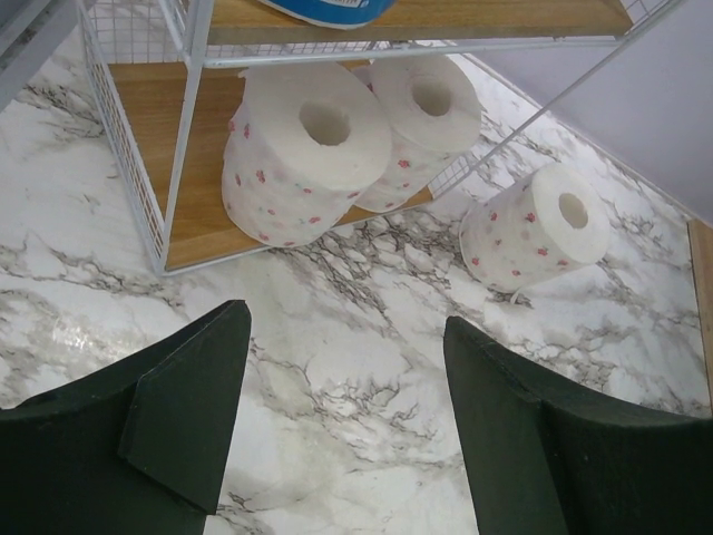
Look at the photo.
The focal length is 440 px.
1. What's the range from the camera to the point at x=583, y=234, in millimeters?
Looks like 427 millimeters.
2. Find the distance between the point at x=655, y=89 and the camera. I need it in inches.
Its depth is about 24.1 inches.
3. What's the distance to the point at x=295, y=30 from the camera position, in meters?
Its depth is about 0.162 meters.
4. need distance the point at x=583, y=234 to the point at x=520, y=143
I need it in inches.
About 9.5 inches, straight-line.
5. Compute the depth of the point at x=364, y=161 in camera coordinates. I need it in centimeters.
Roughly 31.5 centimeters from the viewpoint.
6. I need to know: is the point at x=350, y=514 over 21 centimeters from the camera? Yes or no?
yes
